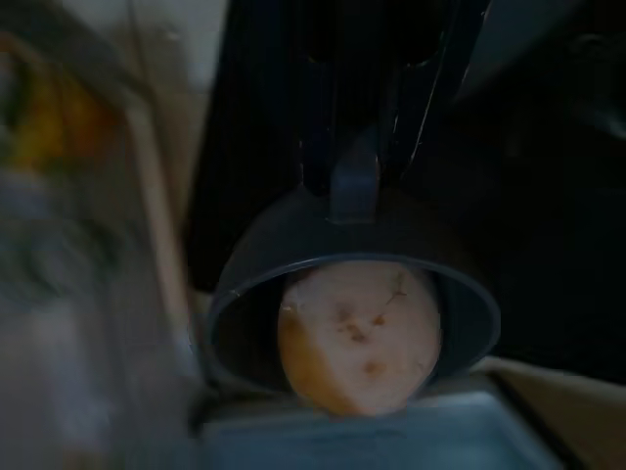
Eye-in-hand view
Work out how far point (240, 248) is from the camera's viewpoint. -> 10.9 cm.
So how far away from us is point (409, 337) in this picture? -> That's 10.4 cm.
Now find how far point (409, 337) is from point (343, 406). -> approx 2.6 cm
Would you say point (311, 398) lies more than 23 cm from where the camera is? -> No
